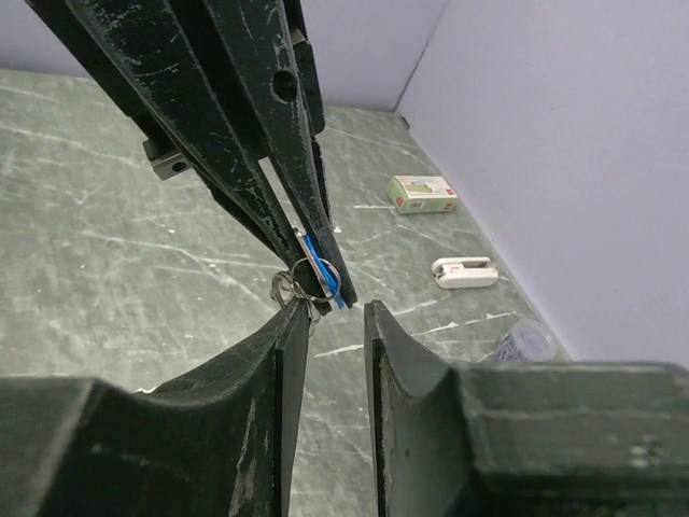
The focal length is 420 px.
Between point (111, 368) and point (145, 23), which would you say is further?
point (111, 368)

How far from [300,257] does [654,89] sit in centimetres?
57.2

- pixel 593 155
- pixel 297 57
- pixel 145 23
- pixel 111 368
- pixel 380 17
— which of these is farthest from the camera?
pixel 380 17

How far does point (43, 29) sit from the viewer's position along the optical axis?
0.582m

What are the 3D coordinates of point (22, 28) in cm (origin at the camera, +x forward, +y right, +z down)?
(57.4, -45.2, -31.0)

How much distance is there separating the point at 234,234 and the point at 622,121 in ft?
1.727

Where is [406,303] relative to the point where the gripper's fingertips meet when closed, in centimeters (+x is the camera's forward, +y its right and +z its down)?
(41.9, 7.5, 4.7)

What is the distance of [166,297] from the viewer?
1.470ft

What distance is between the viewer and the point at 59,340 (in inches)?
15.08

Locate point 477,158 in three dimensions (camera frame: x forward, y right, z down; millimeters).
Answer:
(763, 225, -174)

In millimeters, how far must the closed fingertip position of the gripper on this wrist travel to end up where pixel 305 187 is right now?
42

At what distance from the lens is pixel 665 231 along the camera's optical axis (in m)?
0.519

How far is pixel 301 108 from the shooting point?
13.7 cm

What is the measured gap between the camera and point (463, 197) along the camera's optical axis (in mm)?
800

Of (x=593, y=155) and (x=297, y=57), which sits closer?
(x=297, y=57)

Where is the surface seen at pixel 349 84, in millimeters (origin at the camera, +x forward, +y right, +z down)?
(849, -7, -344)

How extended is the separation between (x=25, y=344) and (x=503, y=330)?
55.7 cm

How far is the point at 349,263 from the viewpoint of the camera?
577 millimetres

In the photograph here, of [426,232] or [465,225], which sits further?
[465,225]

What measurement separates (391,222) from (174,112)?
0.555 m

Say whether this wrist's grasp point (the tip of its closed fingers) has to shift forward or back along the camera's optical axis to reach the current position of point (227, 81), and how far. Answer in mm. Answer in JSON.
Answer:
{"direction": "back", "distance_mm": 18}

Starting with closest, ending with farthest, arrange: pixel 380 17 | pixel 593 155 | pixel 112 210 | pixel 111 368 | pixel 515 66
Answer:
pixel 111 368 → pixel 112 210 → pixel 593 155 → pixel 515 66 → pixel 380 17

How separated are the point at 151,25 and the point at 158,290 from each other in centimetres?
38.8

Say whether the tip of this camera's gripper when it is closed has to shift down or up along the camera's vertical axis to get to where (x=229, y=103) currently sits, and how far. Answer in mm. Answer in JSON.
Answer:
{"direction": "up", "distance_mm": 65}

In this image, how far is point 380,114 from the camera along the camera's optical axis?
2.904 ft

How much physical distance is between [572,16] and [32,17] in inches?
29.29

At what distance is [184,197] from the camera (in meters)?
0.547
